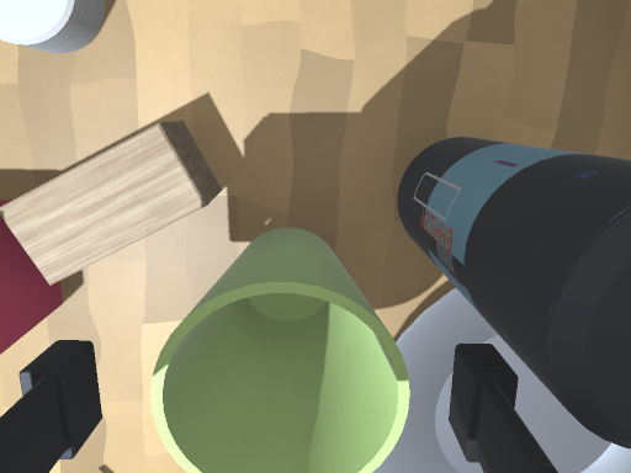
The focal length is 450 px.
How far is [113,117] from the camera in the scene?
191mm

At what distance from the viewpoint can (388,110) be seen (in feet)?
0.64

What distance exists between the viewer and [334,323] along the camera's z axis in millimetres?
193

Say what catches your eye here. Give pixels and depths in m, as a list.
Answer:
- can (537, 260): 0.086 m
- block (112, 200): 0.164 m
- cup (281, 368): 0.182 m

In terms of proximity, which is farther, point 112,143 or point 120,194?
point 112,143

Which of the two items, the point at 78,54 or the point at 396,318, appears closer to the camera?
the point at 78,54

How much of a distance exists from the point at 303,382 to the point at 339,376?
0.02m

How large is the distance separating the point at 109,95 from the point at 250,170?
6.5 centimetres

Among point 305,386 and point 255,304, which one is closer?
point 305,386

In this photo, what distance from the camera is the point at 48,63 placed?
0.18 meters

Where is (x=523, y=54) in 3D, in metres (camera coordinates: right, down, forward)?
(0.087, -0.076, 0.191)

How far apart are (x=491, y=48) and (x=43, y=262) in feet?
0.65

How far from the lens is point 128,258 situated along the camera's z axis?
20.8cm

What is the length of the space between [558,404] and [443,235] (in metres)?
0.15

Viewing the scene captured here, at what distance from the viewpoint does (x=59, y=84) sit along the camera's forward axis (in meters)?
0.19

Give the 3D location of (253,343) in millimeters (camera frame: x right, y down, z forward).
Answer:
(-26, 44, 190)

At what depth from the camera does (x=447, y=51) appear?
18.9 cm

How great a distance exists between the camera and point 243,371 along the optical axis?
0.561 ft
